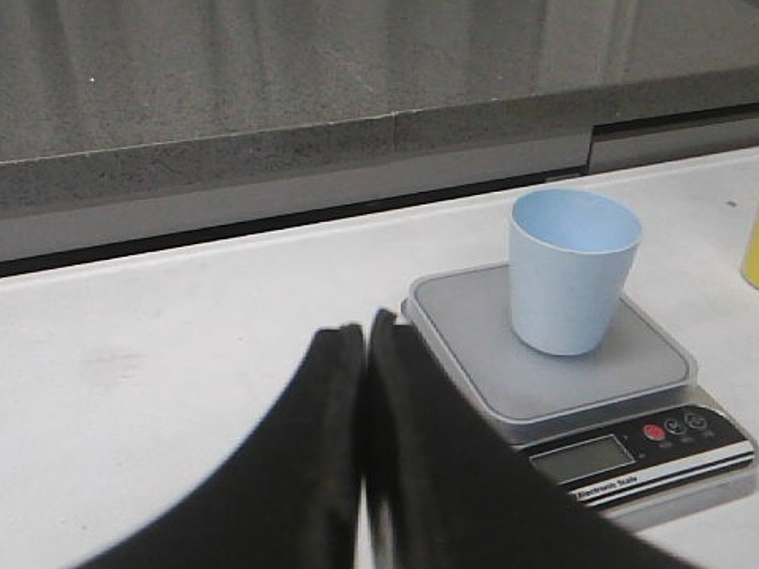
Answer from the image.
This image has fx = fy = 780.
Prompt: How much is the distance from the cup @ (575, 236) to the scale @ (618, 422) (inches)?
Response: 4.4

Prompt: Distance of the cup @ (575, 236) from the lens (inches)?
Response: 19.3

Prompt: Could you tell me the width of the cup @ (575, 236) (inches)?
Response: 2.6

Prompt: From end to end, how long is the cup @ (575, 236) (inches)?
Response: 4.0

